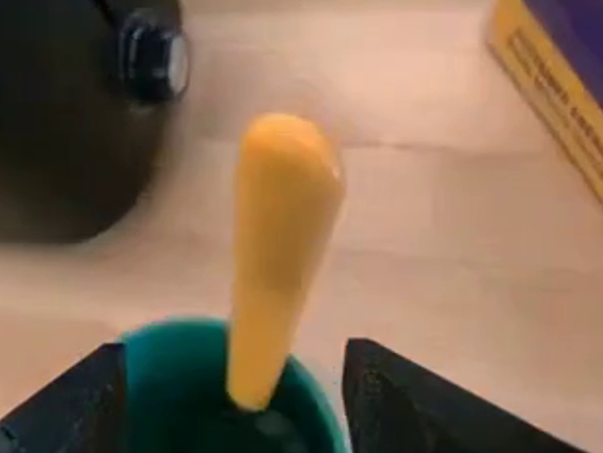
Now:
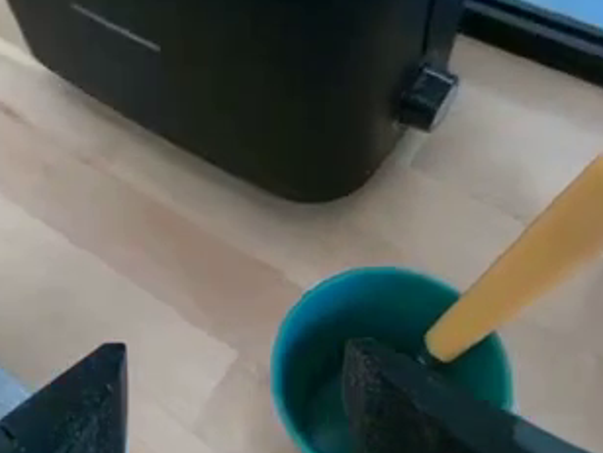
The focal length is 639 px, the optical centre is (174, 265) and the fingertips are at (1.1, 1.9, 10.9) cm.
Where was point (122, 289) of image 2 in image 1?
out of view
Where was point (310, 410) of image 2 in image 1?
out of view
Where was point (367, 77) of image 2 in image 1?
[39, 82]
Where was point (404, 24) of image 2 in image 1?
[49, 7]
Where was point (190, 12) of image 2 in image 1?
out of view
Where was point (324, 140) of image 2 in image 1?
[52, 170]
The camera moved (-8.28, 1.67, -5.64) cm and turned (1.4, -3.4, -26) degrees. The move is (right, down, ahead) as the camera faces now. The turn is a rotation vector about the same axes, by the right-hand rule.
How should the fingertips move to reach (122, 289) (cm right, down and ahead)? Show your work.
In image 1: out of view, so can't triangulate
Depth ≈ 35.6 cm
Right of the camera = (x - centre x) · depth / focal length = (122 - 174) · 35.6 / 639 = -2.9 cm
Down from the camera = (y - centre y) · depth / focal length = (289 - 265) · 35.6 / 639 = 1.3 cm
From the fingertips = (right, down, depth) - fingertips = (-2.9, 1.3, 35.6) - (1.1, 1.9, 10.9) = (-4.0, -0.6, 24.7) cm
Would closing now pinch that exact spot? no
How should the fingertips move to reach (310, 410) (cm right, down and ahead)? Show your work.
In image 1: out of view, so can't triangulate
Depth ≈ 29.9 cm
Right of the camera = (x - centre x) · depth / focal length = (310 - 174) · 29.9 / 639 = 6.4 cm
Down from the camera = (y - centre y) · depth / focal length = (410 - 265) · 29.9 / 639 = 6.8 cm
From the fingertips = (right, down, depth) - fingertips = (6.4, 6.8, 29.9) - (1.1, 1.9, 10.9) = (5.3, 4.9, 19.0) cm
Would closing now pinch that exact spot? no
